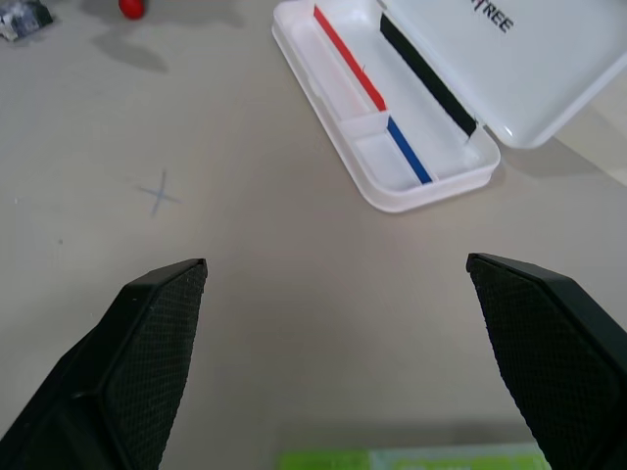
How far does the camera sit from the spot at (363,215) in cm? 23.4
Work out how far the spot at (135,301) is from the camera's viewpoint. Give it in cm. 7.0
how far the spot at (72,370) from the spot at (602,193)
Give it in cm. 30.5
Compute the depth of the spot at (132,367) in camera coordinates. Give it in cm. 6.1
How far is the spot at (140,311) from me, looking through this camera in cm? 6.7
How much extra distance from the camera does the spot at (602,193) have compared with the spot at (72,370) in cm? 19.5
